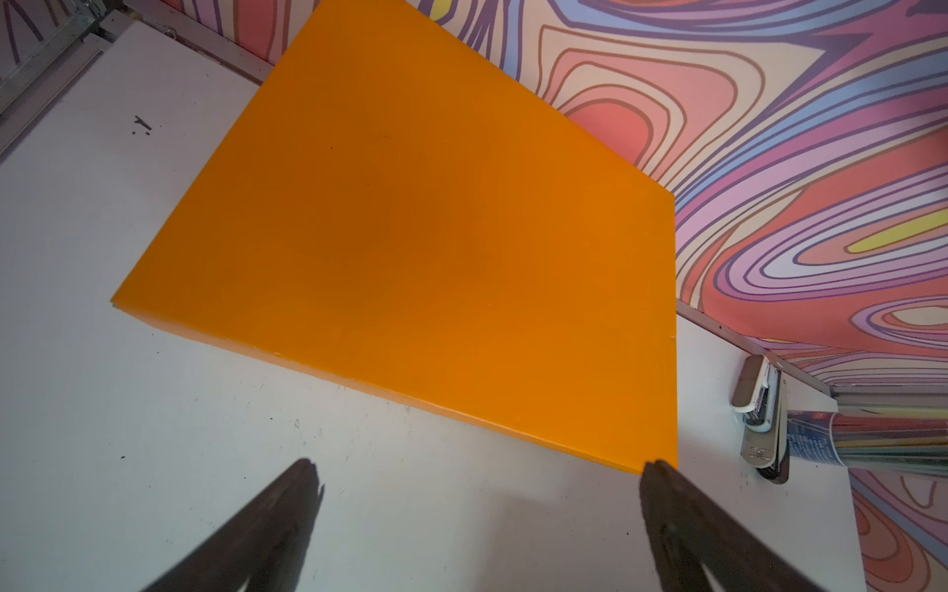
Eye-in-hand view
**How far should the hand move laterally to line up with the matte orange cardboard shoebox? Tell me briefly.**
Best guess: 3.3 centimetres left.

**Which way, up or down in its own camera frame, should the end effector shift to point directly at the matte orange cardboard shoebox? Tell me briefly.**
Move up in the image.

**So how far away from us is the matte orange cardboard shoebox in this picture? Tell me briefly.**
The matte orange cardboard shoebox sits about 20.2 centimetres away.

